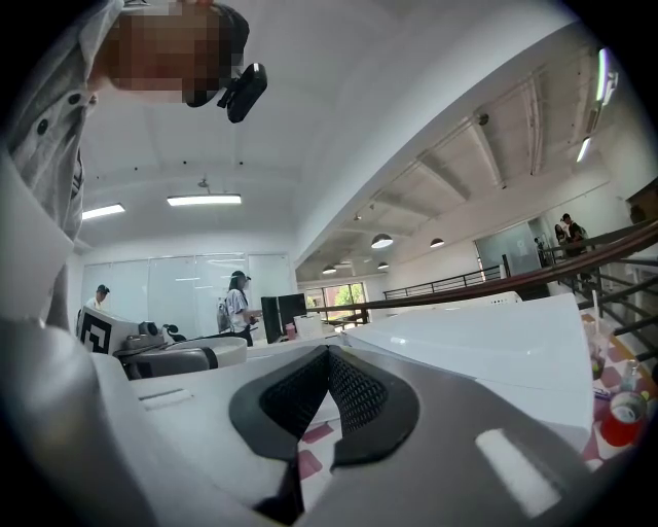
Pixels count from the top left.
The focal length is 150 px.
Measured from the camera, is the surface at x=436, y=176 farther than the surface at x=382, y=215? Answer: No
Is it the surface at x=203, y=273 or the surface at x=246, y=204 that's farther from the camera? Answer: The surface at x=246, y=204
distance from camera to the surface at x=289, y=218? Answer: 3.78 metres
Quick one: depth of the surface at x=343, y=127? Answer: 1.56 metres
